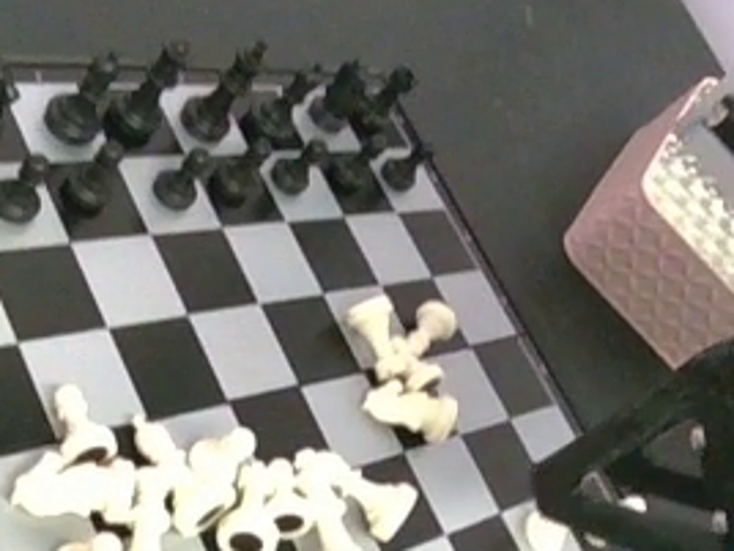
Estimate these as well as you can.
camera to the spot at (x=319, y=149) distance pls
Use a full sentence. -> From the viewpoint of this photo, the spot at (x=319, y=149) is 404 mm away.
the depth at the spot at (x=220, y=190)? Use a full sentence. -> The picture puts the spot at (x=220, y=190) at a depth of 387 mm.
How far into the scene is the spot at (x=267, y=313), counting from the camera? Use a full sentence. -> The z-distance from the camera to the spot at (x=267, y=313) is 370 mm.
depth check: the spot at (x=206, y=127) vs the spot at (x=475, y=209), which is farther
Use a full sentence. -> Given the spot at (x=206, y=127) and the spot at (x=475, y=209), the farther one from the lens is the spot at (x=475, y=209).
what is distance of the spot at (x=223, y=346) to the camera
Use a full sentence. -> The spot at (x=223, y=346) has a depth from the camera of 349 mm.
